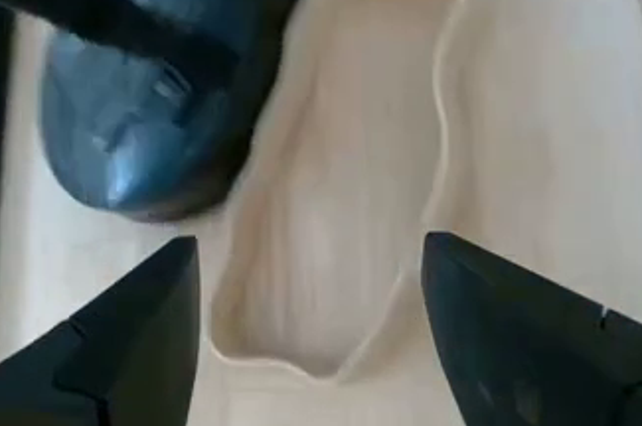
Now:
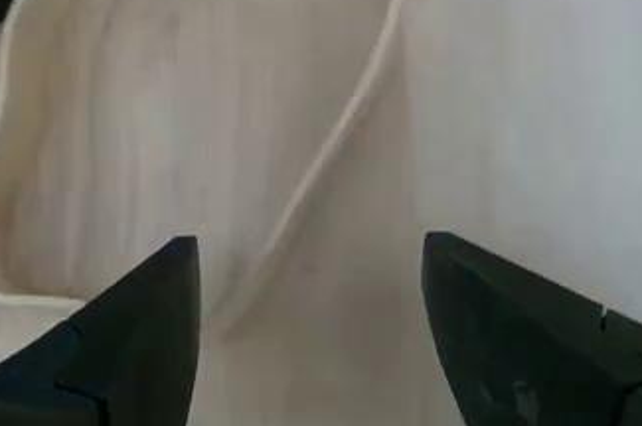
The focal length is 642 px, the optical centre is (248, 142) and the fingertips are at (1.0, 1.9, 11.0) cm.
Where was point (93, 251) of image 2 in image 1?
[293, 326]
